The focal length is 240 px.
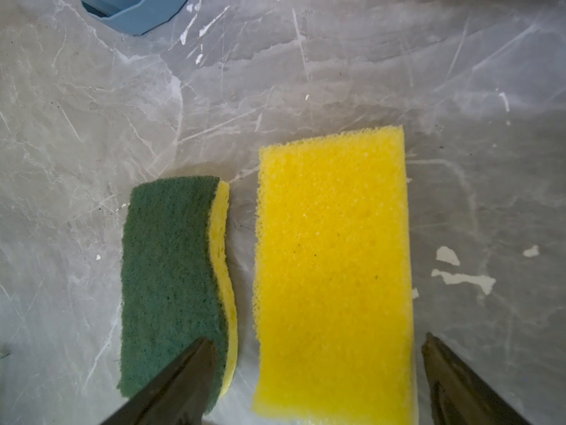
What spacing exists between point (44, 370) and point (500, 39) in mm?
354

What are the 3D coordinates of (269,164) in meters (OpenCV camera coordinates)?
(-0.006, -0.021, 0.117)

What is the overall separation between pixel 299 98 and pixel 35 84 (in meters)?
0.295

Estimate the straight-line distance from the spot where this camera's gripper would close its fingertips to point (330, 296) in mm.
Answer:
20

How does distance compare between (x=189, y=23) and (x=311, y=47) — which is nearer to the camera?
(x=311, y=47)

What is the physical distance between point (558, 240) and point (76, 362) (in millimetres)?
292

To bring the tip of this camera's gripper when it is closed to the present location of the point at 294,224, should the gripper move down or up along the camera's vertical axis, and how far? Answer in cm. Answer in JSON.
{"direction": "up", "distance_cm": 4.6}

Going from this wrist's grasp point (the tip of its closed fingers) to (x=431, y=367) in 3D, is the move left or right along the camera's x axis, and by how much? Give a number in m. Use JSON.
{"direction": "right", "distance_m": 0.040}

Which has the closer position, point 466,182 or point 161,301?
point 466,182

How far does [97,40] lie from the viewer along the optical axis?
0.781 feet

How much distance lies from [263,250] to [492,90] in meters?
0.124

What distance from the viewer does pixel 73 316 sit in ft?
0.659

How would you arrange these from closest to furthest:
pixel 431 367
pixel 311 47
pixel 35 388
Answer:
pixel 431 367
pixel 311 47
pixel 35 388

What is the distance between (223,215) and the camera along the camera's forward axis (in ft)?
0.466

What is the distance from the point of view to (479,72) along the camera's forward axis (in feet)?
0.326

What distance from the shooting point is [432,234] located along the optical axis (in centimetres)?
10.0

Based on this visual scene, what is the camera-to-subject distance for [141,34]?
0.212 m

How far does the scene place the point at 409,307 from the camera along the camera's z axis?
0.286ft

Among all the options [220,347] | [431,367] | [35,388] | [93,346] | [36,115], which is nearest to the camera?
[431,367]

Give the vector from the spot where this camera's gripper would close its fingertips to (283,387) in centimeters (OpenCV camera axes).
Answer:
(-1.2, 1.7, 0.6)

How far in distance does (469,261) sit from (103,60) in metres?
0.306

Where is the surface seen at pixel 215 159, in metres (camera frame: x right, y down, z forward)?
(-0.042, -0.032, 0.160)

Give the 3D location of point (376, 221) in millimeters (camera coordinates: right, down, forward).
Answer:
(39, 3, 93)

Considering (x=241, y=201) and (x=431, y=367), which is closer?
(x=431, y=367)

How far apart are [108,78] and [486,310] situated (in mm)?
302

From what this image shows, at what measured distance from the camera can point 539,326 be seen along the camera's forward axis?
0.260 ft

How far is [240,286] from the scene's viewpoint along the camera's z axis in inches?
5.43
